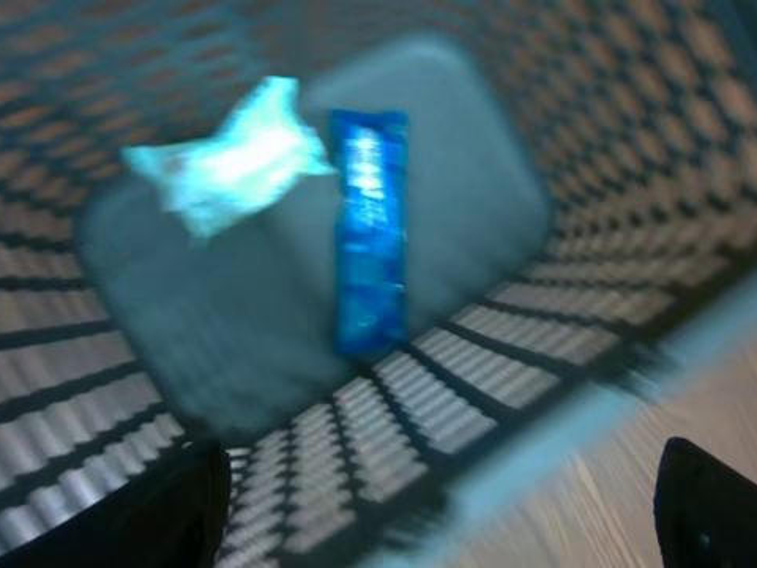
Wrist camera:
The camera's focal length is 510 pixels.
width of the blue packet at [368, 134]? 5.4 centimeters, roughly.
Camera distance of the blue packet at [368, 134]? The depth is 41.0 centimeters.
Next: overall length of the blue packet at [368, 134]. 19.3 centimeters, roughly.
